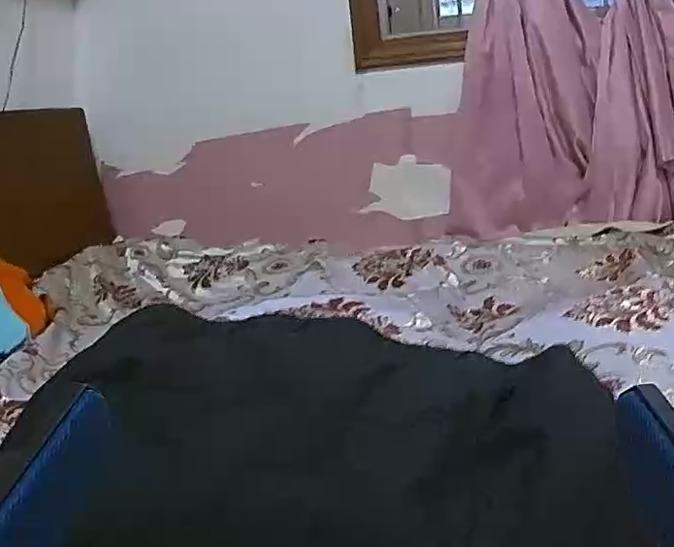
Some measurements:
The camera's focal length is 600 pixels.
distant one of the point at column 265, row 530, the point at column 84, row 112 ... point at column 84, row 112
sensor-to-point at column 437, row 436 distance (m) ... 0.42
the point at column 8, row 71 distance to camera (m) ... 1.41
viewer distance to the point at column 216, row 89 (m) ... 1.61
further back: the point at column 336, row 517 or the point at column 587, row 74 ... point at column 587, row 74
